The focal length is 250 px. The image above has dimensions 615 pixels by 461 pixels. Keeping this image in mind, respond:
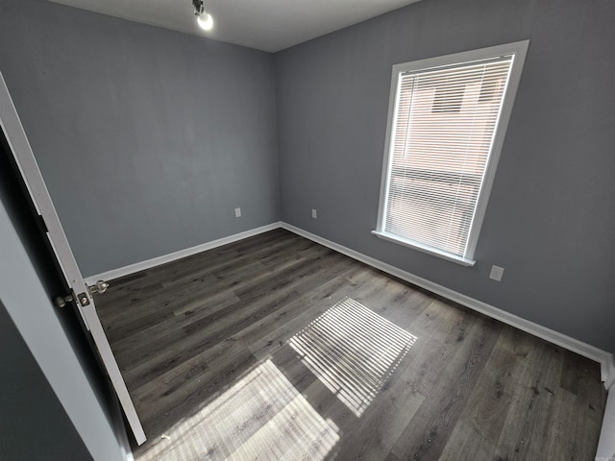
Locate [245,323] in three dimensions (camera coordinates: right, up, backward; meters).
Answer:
(-0.50, -0.75, -2.02)

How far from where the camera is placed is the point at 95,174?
7.70ft

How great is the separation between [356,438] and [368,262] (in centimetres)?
183

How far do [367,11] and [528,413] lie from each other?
9.91ft

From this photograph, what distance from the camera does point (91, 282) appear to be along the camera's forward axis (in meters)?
2.49

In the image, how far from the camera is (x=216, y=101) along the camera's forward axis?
2.88 meters

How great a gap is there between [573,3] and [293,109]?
2.47 metres

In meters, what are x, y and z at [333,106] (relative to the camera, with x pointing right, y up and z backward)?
(0.29, 1.37, -2.74)

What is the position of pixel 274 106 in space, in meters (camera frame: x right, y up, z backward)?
(-0.45, 1.71, -3.42)

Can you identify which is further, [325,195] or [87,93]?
[325,195]

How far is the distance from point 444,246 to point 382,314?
0.84m

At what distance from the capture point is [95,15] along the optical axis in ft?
6.77

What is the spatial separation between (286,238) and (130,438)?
2601mm

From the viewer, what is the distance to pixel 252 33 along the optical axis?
253 cm

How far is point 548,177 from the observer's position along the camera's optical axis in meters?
1.65

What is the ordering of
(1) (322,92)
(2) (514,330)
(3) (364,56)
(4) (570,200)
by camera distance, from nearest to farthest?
(4) (570,200) < (2) (514,330) < (3) (364,56) < (1) (322,92)

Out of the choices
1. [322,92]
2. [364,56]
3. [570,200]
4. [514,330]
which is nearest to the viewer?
[570,200]

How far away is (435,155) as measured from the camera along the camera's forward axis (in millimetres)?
2117

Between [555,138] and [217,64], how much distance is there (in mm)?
3121

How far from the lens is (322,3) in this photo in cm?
195

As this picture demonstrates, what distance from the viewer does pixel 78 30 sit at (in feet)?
6.64

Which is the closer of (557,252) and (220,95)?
(557,252)

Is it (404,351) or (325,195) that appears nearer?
(404,351)
